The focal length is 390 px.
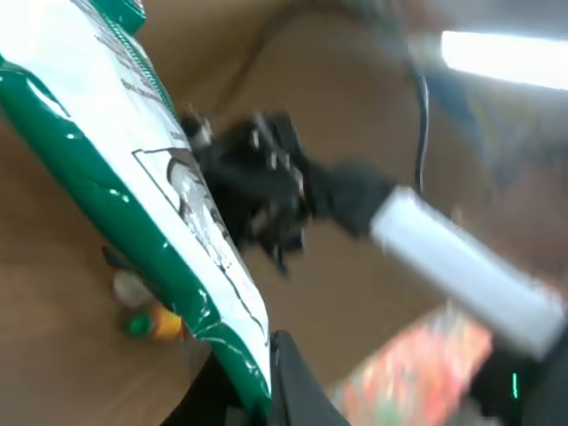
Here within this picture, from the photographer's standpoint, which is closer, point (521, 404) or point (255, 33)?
point (521, 404)

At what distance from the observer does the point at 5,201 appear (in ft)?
1.746

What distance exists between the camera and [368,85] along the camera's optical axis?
95.6 centimetres

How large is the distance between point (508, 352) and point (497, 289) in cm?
6.6

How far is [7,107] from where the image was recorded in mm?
49

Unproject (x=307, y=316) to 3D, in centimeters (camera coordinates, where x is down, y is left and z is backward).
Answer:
(23.9, -5.2, -89.0)

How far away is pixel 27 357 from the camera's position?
390 mm

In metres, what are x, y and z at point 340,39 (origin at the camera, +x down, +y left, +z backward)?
(-0.430, -0.138, -0.961)

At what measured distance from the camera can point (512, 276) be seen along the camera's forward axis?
35.8cm

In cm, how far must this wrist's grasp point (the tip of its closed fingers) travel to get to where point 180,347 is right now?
74.4

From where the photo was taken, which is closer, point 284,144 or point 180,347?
point 284,144

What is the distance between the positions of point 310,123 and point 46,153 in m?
0.928

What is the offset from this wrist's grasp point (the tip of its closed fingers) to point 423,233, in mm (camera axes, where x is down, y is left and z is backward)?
(-15, -135, -268)

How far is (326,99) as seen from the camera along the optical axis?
0.953 m

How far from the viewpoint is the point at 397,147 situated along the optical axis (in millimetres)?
949

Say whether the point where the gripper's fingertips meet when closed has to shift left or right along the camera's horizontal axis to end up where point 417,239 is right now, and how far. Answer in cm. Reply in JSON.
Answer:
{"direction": "right", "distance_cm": 12.9}

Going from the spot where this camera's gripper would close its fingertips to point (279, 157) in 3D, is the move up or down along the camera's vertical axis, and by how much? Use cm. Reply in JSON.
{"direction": "up", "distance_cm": 7.2}

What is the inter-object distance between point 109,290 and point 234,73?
1.969ft

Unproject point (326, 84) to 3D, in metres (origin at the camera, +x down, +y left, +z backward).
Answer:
(-0.316, -0.102, -0.955)

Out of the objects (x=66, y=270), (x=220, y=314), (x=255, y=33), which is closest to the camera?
(x=220, y=314)

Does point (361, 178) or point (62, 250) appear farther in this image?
point (62, 250)

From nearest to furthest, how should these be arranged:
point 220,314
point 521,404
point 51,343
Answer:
point 220,314 → point 521,404 → point 51,343

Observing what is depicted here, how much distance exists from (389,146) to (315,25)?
1.161ft

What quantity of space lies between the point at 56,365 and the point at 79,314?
11.3cm

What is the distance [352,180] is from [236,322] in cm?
30.8

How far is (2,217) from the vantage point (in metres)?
0.505

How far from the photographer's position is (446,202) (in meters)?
0.956
